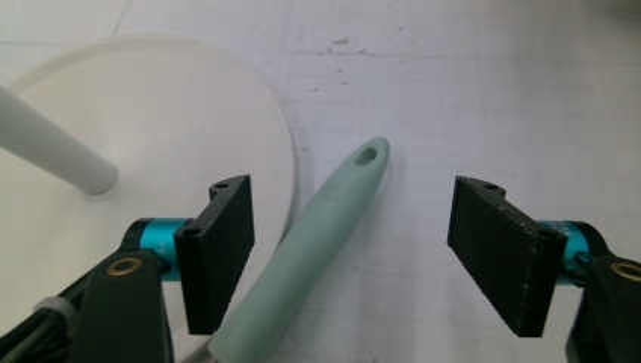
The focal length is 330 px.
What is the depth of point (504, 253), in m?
0.080
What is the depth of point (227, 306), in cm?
8.3
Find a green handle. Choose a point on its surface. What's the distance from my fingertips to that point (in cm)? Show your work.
Where the fingertips would meet: pixel (348, 203), depth ≈ 11.4 cm
Green handle: pixel (248, 335), depth ≈ 13.7 cm
Forward = object depth − fingertip depth = 13.7 − 11.4 = 2.3 cm
Right of the fingertips ≈ -4.0 cm
Down from the fingertips ≈ 5.7 cm
Total distance = √(forward² + right² + down²) = √(2.3² + (-4.0)² + 5.7²) = 7.3 cm
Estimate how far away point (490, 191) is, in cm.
9.3
